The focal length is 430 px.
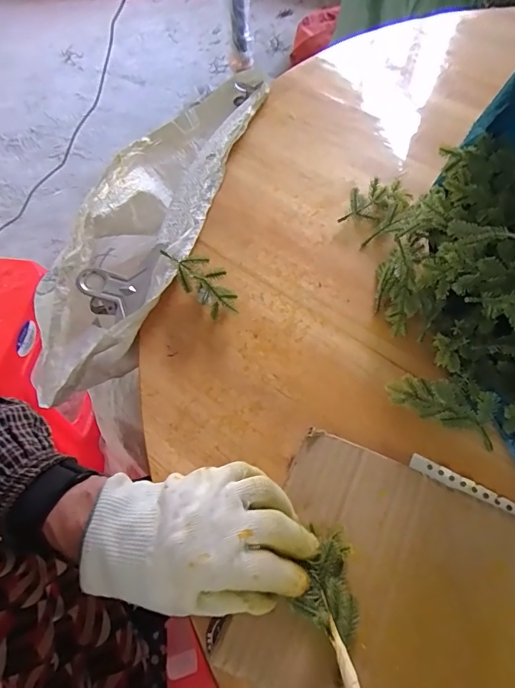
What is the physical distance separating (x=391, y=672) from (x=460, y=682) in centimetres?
4.0

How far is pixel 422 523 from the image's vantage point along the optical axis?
305 mm

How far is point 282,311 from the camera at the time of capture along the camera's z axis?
1.347ft

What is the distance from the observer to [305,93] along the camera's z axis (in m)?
0.589

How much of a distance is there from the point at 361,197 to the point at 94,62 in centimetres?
210.5

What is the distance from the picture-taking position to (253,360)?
1.255 ft

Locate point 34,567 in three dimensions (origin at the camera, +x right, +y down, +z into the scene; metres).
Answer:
(-0.155, 0.155, 0.302)

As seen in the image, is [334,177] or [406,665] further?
[334,177]

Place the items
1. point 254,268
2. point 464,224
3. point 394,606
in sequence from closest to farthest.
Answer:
point 394,606 → point 464,224 → point 254,268

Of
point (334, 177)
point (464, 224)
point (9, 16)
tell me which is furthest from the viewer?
point (9, 16)

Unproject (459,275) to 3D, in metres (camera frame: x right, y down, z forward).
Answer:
(0.163, -0.055, 0.349)

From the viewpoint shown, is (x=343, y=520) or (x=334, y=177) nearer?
(x=343, y=520)

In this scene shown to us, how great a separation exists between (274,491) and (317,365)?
13.2 cm

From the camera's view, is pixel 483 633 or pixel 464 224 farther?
pixel 464 224

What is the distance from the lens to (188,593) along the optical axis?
0.251m

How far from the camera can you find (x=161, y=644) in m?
0.512

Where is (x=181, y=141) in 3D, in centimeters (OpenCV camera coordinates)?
(-10.2, -27.3, 58.3)

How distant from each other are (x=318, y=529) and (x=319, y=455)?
0.053 meters

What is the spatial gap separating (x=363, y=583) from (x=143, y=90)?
2166 mm

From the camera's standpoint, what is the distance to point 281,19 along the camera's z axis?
2.204 metres

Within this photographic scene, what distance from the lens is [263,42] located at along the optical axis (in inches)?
78.98

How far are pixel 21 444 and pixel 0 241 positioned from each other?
1.448m

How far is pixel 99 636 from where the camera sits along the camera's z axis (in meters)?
0.379
